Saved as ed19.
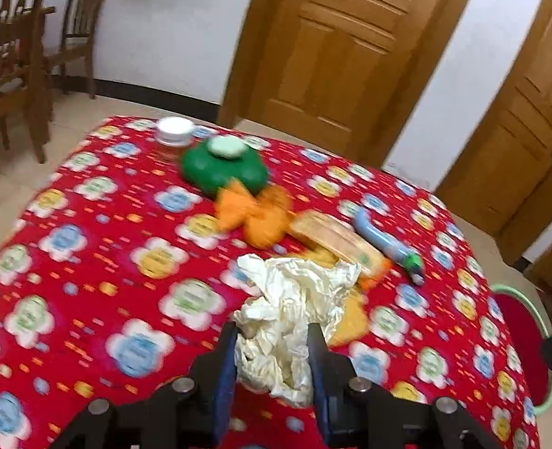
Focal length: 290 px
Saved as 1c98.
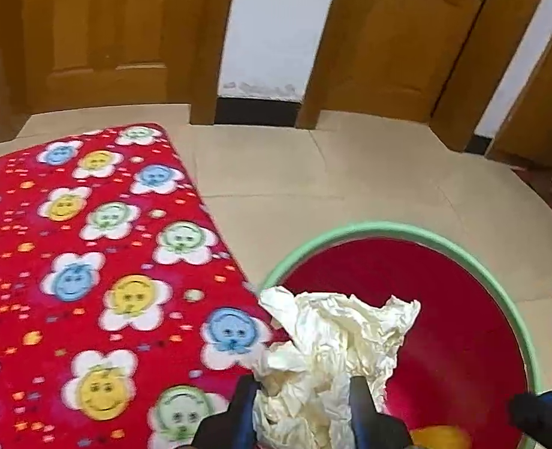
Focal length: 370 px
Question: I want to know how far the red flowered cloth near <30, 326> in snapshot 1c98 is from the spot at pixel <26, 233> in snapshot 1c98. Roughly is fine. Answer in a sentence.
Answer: The vector from the red flowered cloth near <30, 326> in snapshot 1c98 to the spot at pixel <26, 233> in snapshot 1c98 has a length of 0.08 m.

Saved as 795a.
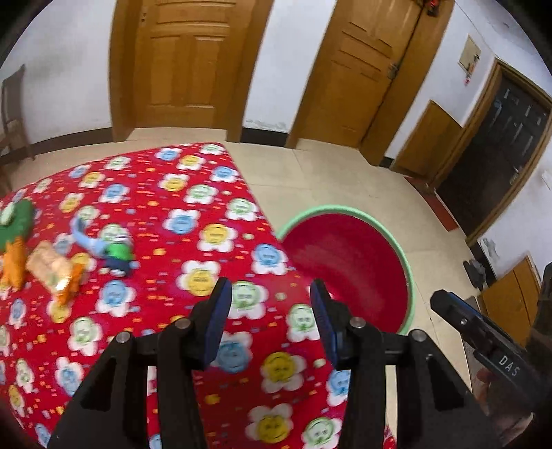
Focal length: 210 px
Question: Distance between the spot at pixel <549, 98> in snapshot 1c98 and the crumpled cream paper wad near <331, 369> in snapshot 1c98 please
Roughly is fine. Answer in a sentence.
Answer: The crumpled cream paper wad near <331, 369> in snapshot 1c98 lies at a distance from the spot at pixel <549, 98> in snapshot 1c98 of about 2.27 m.

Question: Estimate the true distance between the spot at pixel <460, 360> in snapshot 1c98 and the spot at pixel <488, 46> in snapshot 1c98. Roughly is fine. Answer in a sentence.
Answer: distance from the spot at pixel <460, 360> in snapshot 1c98 to the spot at pixel <488, 46> in snapshot 1c98 is roughly 1.84 m

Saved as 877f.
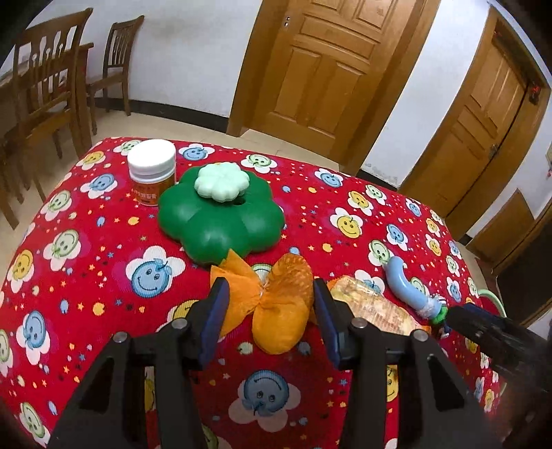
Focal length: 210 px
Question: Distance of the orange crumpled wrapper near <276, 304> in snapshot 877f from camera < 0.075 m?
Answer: no

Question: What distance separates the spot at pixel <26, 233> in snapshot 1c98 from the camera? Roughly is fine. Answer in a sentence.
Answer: The spot at pixel <26, 233> in snapshot 1c98 sits 0.21 m from the camera.

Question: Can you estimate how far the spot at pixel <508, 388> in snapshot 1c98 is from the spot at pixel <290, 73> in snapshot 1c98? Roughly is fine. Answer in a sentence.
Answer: Taking depth into account, the spot at pixel <290, 73> in snapshot 1c98 and the spot at pixel <508, 388> in snapshot 1c98 are 1.39 m apart.

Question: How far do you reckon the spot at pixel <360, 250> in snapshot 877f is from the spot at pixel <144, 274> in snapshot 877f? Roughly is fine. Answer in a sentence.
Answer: Measured point to point, the spot at pixel <360, 250> in snapshot 877f and the spot at pixel <144, 274> in snapshot 877f are 0.18 m apart.

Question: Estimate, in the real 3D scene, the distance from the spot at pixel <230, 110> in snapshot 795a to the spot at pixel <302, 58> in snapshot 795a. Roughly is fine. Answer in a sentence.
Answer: The actual distance between the spot at pixel <230, 110> in snapshot 795a and the spot at pixel <302, 58> in snapshot 795a is close to 0.60 m.

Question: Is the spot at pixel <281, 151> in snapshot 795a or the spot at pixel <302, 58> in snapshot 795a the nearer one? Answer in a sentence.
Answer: Out of the spot at pixel <281, 151> in snapshot 795a and the spot at pixel <302, 58> in snapshot 795a, closest to the camera is the spot at pixel <302, 58> in snapshot 795a.

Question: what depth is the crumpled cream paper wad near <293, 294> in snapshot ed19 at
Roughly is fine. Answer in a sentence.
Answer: The camera sees the crumpled cream paper wad near <293, 294> in snapshot ed19 at a depth of 0.11 m.

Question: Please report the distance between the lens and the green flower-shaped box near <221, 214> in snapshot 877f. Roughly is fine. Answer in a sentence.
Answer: The green flower-shaped box near <221, 214> in snapshot 877f sits 0.14 m from the camera.

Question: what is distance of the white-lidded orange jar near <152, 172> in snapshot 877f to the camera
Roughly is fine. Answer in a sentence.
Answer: From where the picture was taken, the white-lidded orange jar near <152, 172> in snapshot 877f is about 0.13 m away.

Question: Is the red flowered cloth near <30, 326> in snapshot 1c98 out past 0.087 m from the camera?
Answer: yes

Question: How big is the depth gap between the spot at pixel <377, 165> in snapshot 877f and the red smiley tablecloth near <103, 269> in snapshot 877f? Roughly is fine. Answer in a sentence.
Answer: Along the viewing axis, the spot at pixel <377, 165> in snapshot 877f lies beyond the red smiley tablecloth near <103, 269> in snapshot 877f by 1.21 m.

